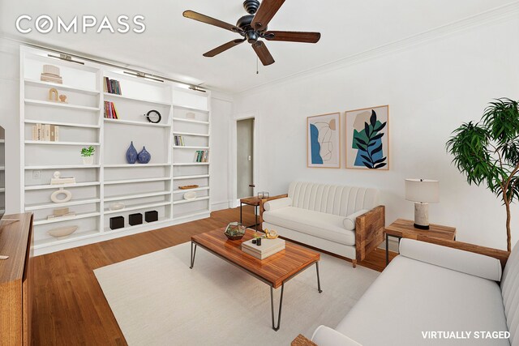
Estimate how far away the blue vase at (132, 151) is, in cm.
390.8
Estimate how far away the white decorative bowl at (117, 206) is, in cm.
370.9
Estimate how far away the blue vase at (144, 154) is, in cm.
400.8
